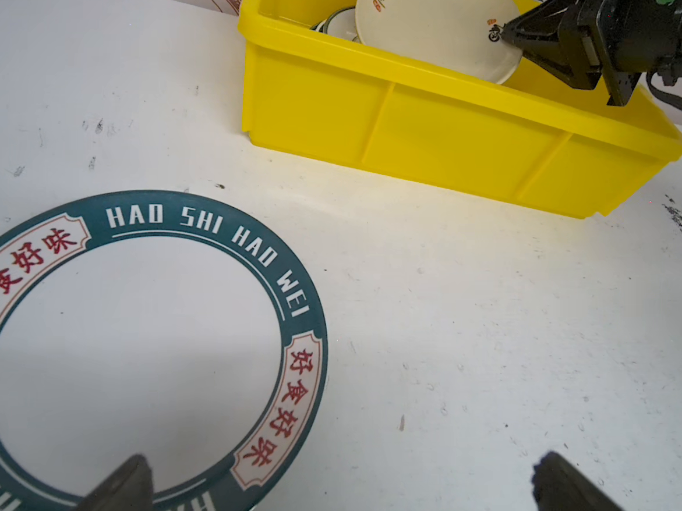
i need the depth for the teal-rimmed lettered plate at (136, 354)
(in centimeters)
20.1 cm
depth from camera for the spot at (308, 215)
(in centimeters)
29.3 cm
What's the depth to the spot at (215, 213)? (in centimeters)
25.0 cm
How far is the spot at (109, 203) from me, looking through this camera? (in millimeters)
231 mm
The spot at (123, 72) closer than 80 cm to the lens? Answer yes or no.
yes
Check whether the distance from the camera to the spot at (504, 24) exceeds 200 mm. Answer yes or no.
yes
